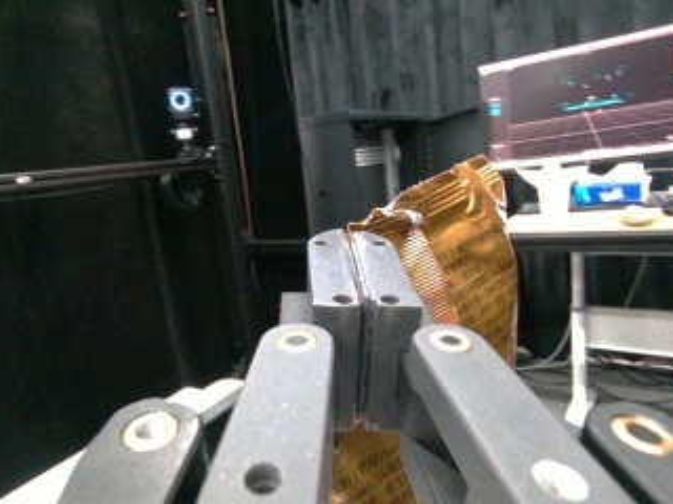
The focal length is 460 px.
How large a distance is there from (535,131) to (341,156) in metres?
0.633

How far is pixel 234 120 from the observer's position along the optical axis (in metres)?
1.563

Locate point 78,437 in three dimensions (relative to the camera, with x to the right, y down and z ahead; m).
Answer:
(-0.718, 0.519, 1.221)

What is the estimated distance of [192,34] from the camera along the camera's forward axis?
4.859 ft

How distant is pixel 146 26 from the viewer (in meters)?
1.400

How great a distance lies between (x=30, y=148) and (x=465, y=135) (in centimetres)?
139.4

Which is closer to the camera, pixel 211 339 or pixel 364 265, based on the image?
pixel 364 265

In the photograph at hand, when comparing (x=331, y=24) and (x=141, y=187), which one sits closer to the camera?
(x=141, y=187)

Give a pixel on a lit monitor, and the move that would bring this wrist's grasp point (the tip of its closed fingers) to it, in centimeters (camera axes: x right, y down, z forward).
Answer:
(602, 99), offset (78.2, -45.8, 128.5)

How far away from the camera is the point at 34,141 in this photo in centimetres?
112.0

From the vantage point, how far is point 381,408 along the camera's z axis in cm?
8.6

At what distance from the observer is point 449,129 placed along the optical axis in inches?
72.41

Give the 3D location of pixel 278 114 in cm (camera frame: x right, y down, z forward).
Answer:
(-19.1, -45.1, 148.8)

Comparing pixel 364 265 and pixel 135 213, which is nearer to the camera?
pixel 364 265

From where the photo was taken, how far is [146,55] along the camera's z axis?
4.596 feet

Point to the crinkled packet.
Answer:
[457, 246]

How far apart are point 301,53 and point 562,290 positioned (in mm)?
1671

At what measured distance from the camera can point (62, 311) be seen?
1185mm

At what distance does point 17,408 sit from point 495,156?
1585mm
